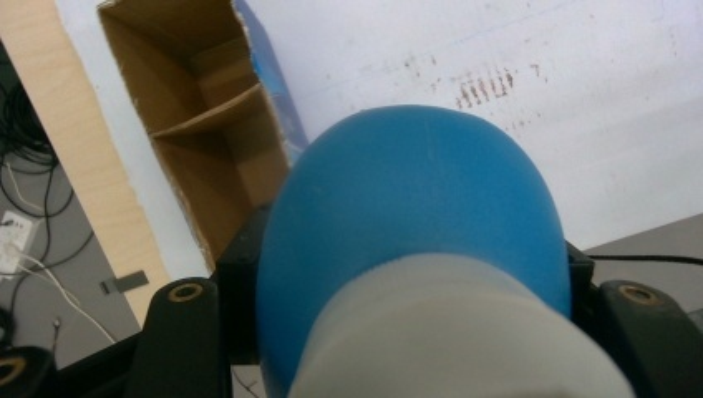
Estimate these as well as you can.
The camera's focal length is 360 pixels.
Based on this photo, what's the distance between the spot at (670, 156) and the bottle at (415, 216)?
Roughly 58.0 centimeters.
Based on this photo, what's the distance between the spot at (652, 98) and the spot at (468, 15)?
Roughly 26.8 centimeters.
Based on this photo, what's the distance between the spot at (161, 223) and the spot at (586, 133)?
Roughly 57.7 centimeters.
